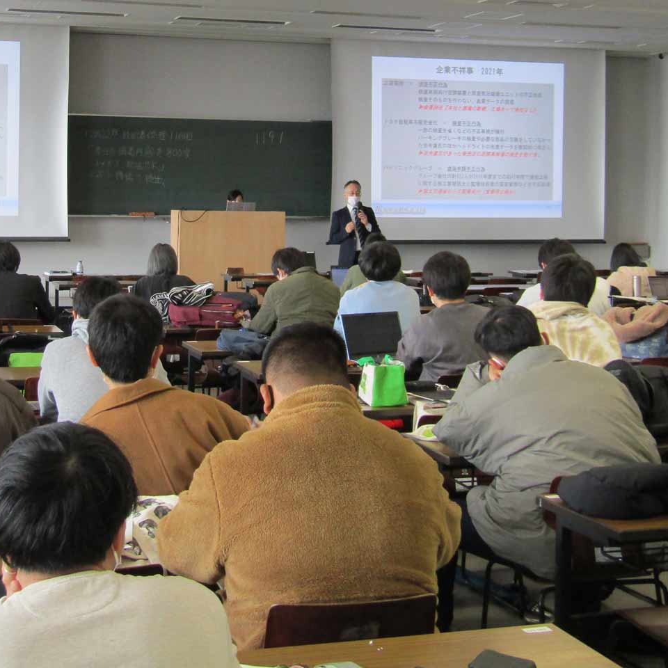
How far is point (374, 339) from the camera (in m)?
4.906
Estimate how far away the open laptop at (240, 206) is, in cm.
1004.7
